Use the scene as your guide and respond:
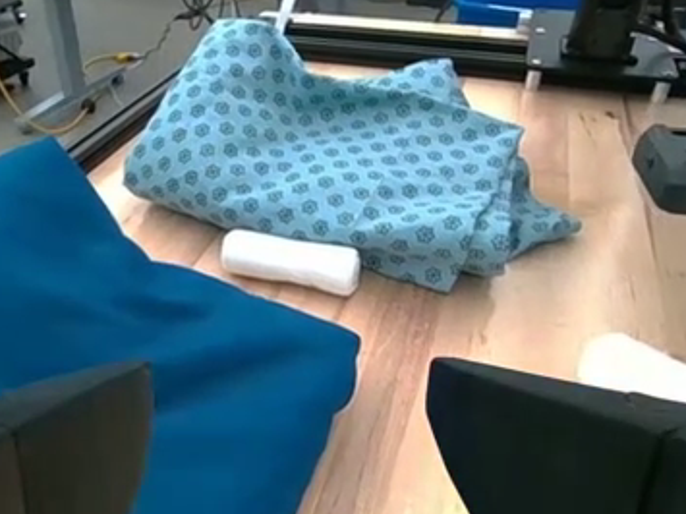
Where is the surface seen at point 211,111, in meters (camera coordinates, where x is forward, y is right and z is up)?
(0.388, -0.083, 0.091)

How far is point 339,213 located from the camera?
35.8 centimetres

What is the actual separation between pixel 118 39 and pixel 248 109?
3163 millimetres

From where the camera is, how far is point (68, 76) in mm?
2614

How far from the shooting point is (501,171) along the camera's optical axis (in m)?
0.396

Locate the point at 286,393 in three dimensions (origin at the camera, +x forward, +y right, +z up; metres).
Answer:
(0.242, -0.023, -0.053)

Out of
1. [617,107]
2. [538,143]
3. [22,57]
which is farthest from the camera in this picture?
[22,57]

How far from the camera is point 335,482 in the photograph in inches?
9.97

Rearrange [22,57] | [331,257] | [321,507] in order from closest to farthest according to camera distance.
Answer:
[321,507]
[331,257]
[22,57]

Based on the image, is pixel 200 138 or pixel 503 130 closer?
pixel 200 138

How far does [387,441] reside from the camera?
0.273 m

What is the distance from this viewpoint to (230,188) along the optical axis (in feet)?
1.237

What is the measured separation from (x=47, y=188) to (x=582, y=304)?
0.925ft

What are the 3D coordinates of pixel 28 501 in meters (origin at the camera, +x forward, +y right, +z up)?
(0.057, -0.031, -0.024)

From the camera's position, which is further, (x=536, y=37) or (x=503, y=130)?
(x=536, y=37)

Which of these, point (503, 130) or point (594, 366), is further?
point (503, 130)

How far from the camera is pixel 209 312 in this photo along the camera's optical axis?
0.879ft

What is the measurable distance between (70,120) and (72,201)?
2550 millimetres

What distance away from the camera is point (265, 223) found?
0.367 m

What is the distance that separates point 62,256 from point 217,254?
0.139 metres

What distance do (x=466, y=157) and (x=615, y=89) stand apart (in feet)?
0.962

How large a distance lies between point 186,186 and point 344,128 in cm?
11.1

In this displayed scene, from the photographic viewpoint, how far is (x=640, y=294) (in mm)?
373
